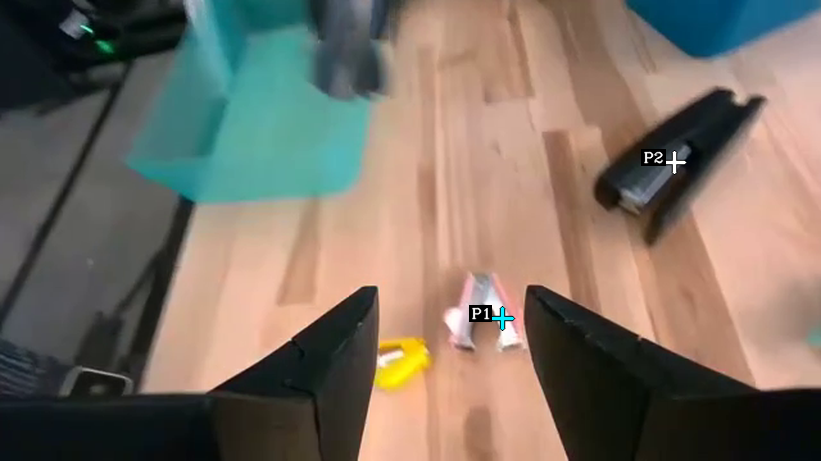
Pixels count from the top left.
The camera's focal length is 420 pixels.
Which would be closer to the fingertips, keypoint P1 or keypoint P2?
keypoint P1
